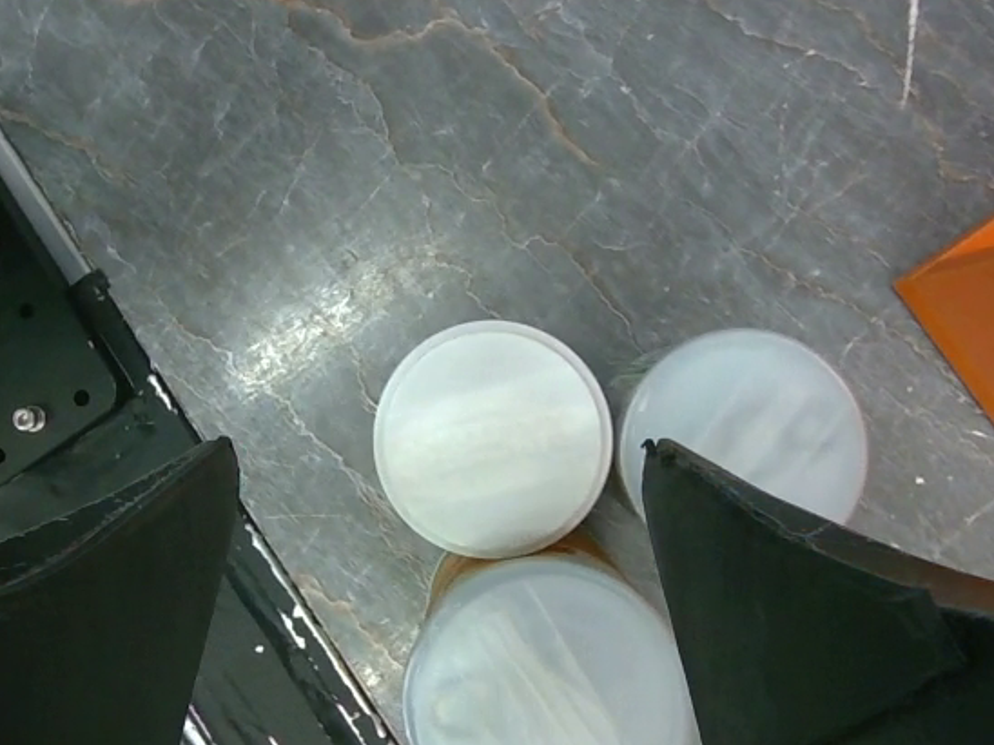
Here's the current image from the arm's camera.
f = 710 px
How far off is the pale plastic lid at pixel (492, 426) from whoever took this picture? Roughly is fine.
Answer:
0.19 meters
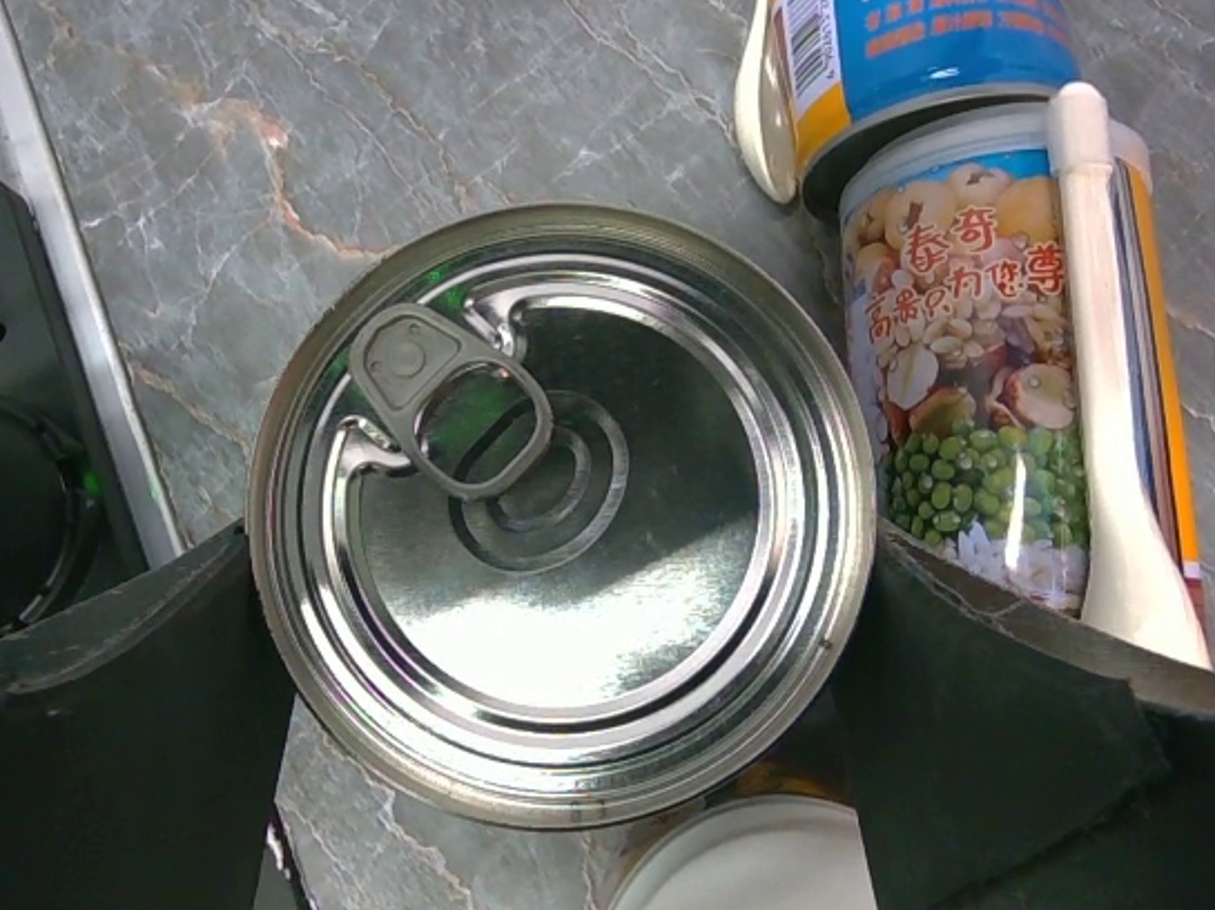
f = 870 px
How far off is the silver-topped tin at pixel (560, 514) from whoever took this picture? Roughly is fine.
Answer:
0.12 meters
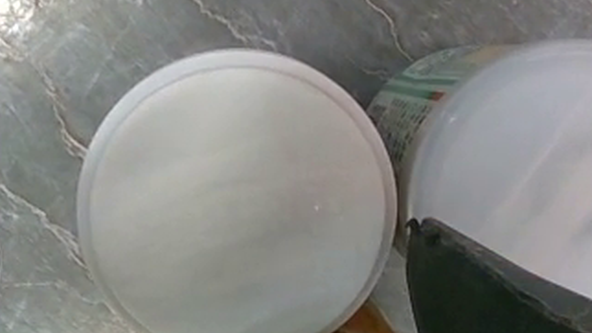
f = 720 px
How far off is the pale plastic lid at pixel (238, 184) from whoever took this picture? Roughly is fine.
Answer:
0.14 meters
